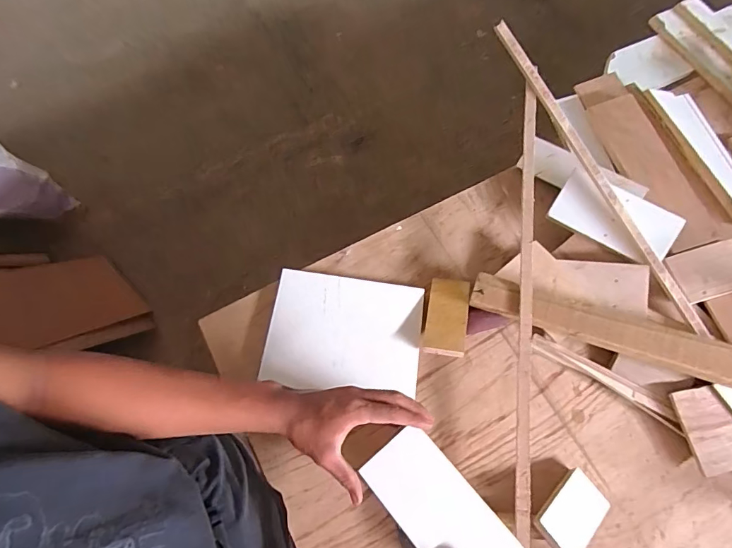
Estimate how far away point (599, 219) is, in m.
0.718
